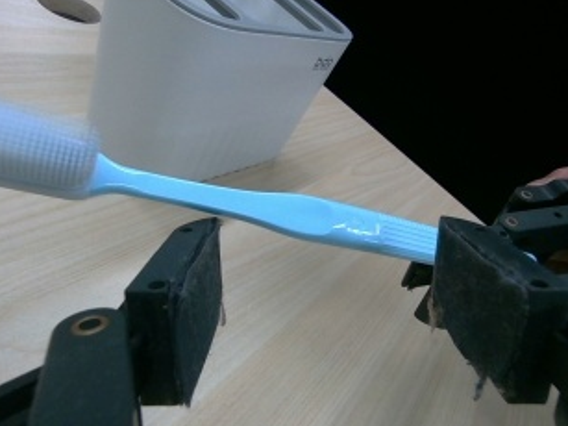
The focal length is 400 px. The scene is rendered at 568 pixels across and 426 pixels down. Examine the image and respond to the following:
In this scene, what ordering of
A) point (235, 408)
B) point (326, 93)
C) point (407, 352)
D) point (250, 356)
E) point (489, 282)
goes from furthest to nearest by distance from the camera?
point (326, 93), point (407, 352), point (250, 356), point (235, 408), point (489, 282)

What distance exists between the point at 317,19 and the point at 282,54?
63 millimetres

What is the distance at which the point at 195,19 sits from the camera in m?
0.169

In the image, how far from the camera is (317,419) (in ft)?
0.635

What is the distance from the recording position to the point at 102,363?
0.190 ft

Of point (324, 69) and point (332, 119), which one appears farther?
point (332, 119)

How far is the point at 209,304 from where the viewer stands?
0.090 metres

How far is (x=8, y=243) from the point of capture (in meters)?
0.183

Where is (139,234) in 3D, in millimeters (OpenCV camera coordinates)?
(-78, 12, 221)

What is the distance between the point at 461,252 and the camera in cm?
8.5

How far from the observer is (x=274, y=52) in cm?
21.0

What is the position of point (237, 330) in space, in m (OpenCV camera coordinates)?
(-0.024, 0.061, 0.208)

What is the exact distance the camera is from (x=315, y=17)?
0.928 feet

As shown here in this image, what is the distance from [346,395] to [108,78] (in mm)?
207

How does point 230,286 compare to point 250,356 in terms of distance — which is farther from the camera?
point 230,286

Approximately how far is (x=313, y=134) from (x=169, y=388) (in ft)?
1.141

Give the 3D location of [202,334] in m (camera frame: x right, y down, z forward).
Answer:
(-0.017, 0.026, 0.085)

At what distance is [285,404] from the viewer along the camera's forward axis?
192 millimetres

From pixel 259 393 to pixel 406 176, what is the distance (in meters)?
0.306

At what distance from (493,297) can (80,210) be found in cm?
20.3

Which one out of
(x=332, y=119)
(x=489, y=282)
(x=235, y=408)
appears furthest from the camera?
(x=332, y=119)

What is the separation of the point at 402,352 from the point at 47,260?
8.12 inches
